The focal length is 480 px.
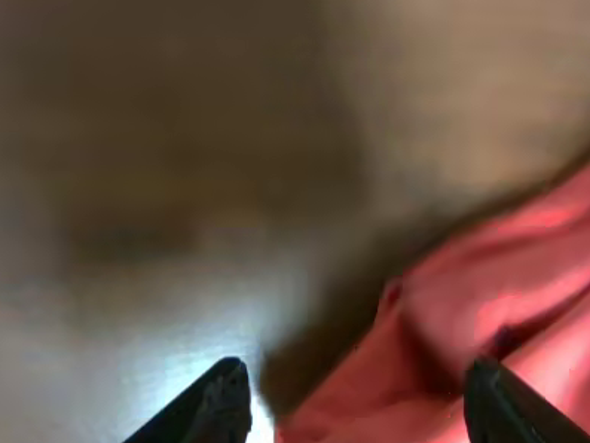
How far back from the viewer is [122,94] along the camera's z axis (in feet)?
0.40

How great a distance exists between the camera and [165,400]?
132 millimetres

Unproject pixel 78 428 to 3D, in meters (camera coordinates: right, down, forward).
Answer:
(-0.054, 0.052, 0.129)

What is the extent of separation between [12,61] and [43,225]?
38mm

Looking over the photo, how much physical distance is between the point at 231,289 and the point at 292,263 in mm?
18

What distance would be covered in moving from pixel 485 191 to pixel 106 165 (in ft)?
0.35

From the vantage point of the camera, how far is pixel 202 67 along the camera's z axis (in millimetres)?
125

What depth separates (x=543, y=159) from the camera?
0.489 ft

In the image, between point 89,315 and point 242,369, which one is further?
point 89,315

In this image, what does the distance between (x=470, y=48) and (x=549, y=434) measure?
0.380 feet

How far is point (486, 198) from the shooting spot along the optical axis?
146 mm

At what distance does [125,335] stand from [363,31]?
102mm

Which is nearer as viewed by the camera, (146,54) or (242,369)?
(242,369)

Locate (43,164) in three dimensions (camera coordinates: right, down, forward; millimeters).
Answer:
(-58, -14, 121)

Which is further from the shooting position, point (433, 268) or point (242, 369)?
point (433, 268)

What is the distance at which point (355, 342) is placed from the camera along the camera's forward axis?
142 mm

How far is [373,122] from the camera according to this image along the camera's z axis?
13.6 centimetres

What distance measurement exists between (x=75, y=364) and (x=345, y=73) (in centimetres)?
10.2

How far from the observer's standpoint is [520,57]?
143mm

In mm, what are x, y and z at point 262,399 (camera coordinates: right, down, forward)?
(-9, 49, 138)

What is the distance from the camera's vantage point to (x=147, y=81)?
0.12 meters
